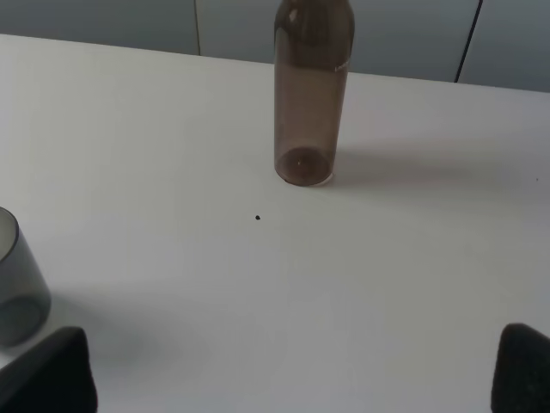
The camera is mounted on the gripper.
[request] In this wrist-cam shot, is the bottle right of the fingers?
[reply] Yes.
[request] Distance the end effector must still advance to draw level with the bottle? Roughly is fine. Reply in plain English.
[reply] The forward offset of the bottle from the gripper's fingertips along the gripper's axis is 397 millimeters.
